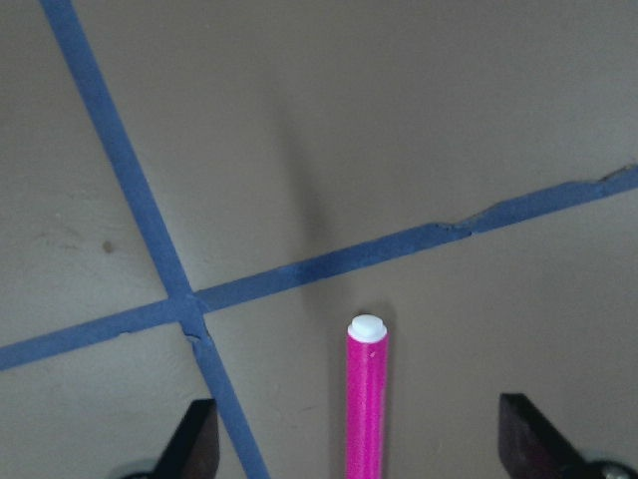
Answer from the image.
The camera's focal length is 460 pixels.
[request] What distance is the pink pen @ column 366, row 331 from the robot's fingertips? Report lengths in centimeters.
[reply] 3.0 centimeters.
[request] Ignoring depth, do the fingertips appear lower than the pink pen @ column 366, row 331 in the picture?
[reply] Yes.
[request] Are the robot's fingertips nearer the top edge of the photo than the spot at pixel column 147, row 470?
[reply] Yes.
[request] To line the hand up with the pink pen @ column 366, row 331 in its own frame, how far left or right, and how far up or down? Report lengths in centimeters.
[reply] Right by 0.5 centimeters / up by 2.2 centimeters.
